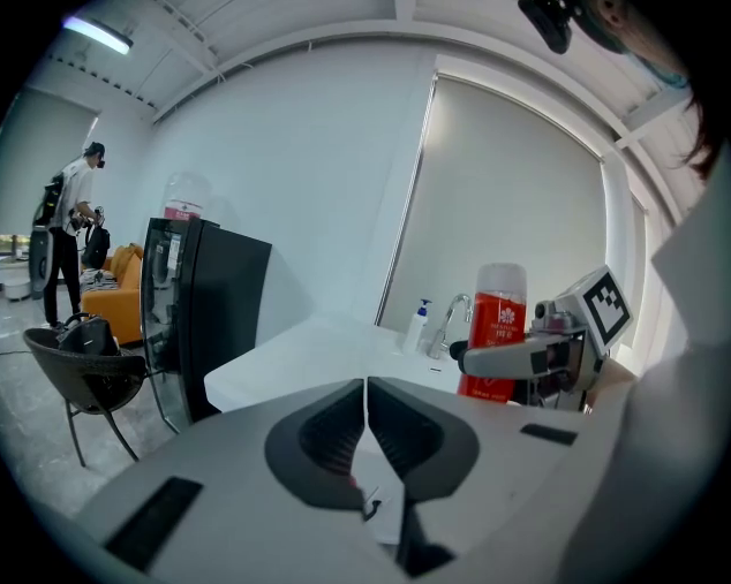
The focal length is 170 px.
A string stretched from the bottle at column 498, row 332 to the spot at column 356, row 357 would measure 0.385 m.
The camera is separated from the bottle at column 498, row 332 by 0.144 m.
The distance between the lens and the spot at column 256, row 247 is 0.612 m.
The distance from the camera to the spot at column 298, row 298 is 0.712 m.
